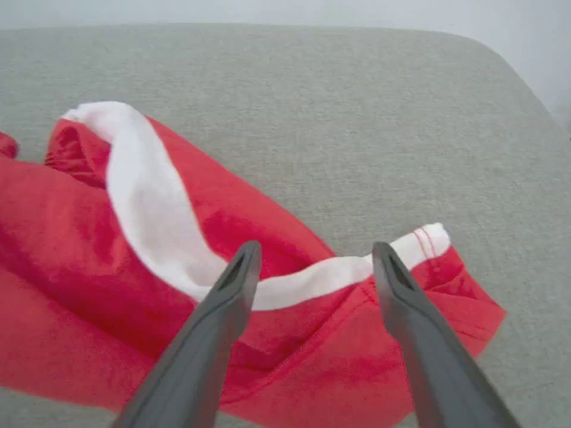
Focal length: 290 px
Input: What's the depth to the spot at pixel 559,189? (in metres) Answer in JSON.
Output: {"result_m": 0.198}
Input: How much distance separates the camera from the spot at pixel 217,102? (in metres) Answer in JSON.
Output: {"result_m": 0.239}
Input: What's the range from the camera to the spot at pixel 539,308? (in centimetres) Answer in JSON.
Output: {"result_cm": 14.8}
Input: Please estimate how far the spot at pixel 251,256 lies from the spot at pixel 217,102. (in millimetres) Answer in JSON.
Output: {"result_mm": 175}
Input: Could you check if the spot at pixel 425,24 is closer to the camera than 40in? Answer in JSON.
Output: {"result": true}
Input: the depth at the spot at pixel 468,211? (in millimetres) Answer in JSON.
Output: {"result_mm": 183}
